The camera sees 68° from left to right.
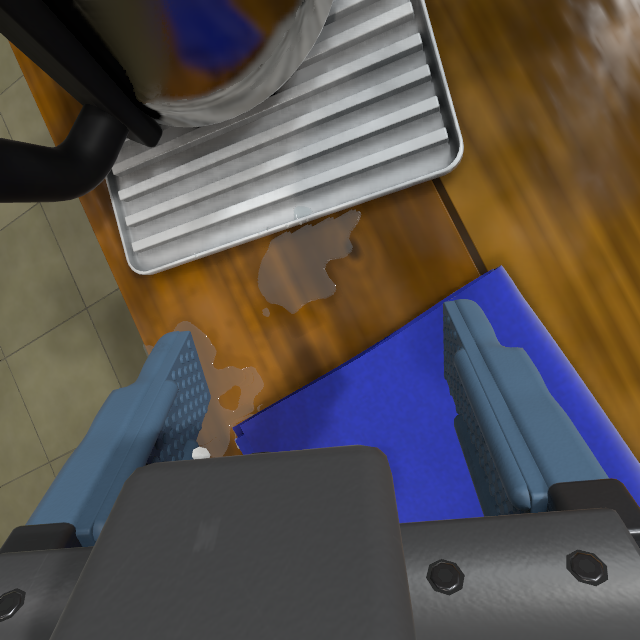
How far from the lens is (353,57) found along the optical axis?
0.812 ft

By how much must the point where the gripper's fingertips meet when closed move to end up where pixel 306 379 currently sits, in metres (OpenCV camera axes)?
(-0.008, 0.023, 0.109)

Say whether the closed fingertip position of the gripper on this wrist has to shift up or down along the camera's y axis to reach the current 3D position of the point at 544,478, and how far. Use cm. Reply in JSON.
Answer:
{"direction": "down", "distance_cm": 1.8}

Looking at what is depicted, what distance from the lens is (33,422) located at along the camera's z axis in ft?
4.102

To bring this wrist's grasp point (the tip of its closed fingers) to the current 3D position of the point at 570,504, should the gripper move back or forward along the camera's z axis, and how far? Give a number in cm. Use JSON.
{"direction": "back", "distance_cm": 8.0}

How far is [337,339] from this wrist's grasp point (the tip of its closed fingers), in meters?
0.103

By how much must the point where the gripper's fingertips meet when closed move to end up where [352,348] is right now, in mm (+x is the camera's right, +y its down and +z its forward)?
(18, 5, 100)

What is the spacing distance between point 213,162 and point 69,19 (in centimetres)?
10.0

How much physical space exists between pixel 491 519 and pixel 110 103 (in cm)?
22.2

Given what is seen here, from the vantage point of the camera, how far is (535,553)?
6.3 cm

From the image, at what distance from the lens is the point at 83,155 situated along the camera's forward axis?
0.217 meters

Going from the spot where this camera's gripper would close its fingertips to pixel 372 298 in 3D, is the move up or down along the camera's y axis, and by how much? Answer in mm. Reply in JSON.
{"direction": "up", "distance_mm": 22}

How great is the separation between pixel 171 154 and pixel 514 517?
0.270 metres

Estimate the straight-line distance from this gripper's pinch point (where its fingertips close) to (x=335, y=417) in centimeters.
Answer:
10.6

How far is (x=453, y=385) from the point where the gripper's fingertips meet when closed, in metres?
0.044

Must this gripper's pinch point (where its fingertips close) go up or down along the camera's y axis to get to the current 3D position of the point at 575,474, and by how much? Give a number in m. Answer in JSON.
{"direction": "down", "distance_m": 0.017}

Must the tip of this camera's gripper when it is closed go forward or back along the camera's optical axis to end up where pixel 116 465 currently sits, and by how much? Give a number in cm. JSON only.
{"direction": "back", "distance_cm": 5.4}

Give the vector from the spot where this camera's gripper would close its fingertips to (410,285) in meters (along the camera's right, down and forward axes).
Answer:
(0.047, -0.029, 0.089)

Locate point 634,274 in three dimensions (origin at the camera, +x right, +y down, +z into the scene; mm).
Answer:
(144, -21, 219)

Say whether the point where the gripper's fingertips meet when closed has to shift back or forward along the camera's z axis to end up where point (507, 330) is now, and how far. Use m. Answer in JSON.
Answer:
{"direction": "forward", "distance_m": 0.066}
